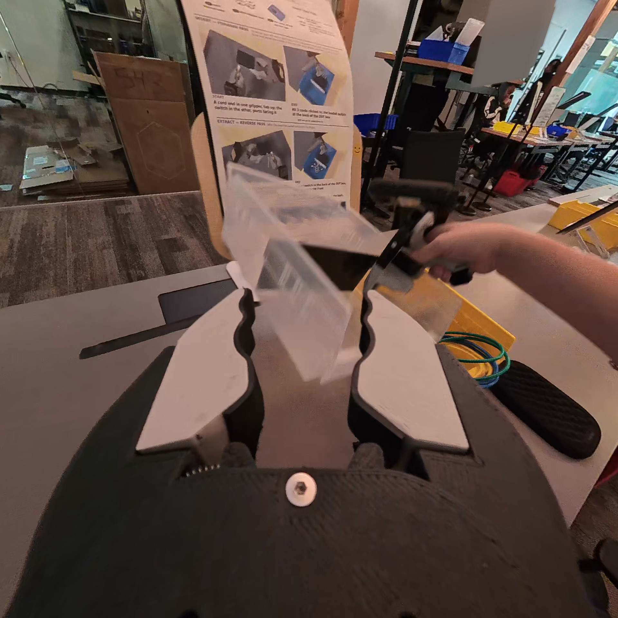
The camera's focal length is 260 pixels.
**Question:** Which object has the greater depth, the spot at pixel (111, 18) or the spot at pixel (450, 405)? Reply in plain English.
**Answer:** The spot at pixel (111, 18) is farther.

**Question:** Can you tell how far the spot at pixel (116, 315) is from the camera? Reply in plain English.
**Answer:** Somewhere near 20.1 inches.

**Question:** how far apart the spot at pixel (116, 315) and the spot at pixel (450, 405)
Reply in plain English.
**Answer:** My estimate is 23.9 inches.

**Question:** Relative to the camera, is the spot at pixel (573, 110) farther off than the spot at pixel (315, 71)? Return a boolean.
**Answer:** True

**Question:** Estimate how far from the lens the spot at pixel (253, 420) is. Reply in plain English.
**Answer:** Maybe 2.9 inches.

